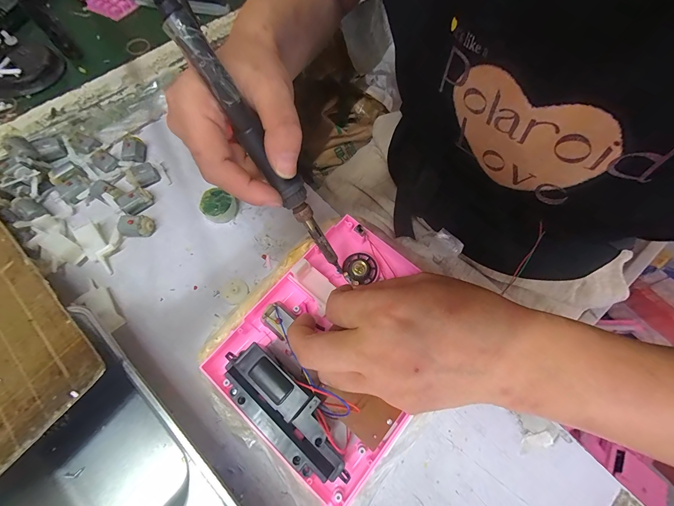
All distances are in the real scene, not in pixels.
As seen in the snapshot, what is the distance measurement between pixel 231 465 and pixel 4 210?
1.057ft

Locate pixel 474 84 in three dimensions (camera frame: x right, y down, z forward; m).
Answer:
(0.087, -0.107, 0.192)

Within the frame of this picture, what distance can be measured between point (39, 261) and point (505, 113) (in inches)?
15.78

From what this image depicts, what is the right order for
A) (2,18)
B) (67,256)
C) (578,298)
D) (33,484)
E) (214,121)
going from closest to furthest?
(214,121) → (33,484) → (67,256) → (578,298) → (2,18)

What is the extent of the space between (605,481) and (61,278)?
48.3 centimetres

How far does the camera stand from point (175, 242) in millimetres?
296

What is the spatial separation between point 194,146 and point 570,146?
0.702 feet

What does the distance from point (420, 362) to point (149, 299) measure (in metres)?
0.242

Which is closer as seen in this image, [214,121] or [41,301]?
[214,121]

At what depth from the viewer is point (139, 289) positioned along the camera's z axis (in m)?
0.276

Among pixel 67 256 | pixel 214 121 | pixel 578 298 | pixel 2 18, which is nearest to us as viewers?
pixel 214 121

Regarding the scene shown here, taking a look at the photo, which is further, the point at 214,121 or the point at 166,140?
the point at 166,140

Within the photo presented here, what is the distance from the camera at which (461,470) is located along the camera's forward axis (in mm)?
228

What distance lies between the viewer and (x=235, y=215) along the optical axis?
1.004 ft

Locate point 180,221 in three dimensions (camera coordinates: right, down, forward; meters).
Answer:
(-0.158, -0.032, 0.305)

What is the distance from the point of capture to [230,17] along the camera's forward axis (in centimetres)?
40.8

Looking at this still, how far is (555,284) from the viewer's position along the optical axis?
0.331 meters

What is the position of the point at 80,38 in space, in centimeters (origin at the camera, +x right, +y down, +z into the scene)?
(-33.7, -28.1, 39.7)

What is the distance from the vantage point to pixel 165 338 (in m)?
0.261

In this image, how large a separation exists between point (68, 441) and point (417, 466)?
0.854ft

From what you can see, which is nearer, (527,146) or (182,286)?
(527,146)

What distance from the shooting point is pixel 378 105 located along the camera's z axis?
0.829m

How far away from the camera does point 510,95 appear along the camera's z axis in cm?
17.5
